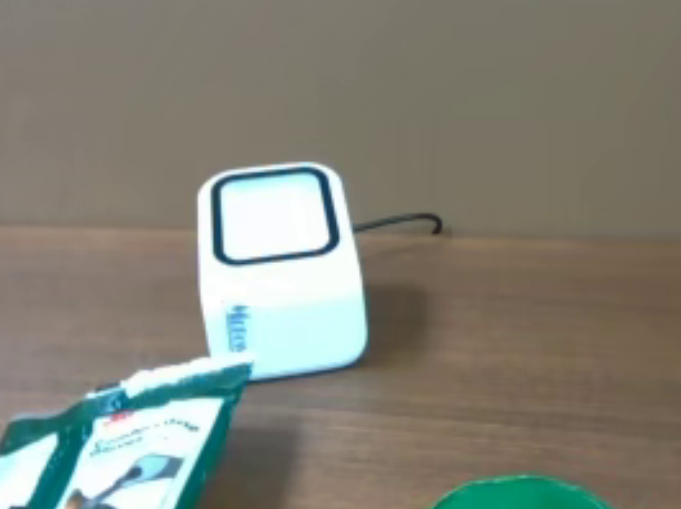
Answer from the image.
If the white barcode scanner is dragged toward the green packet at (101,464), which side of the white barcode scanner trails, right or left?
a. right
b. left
a

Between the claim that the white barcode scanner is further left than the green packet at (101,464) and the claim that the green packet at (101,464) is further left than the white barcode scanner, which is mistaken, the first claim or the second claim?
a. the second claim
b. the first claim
b

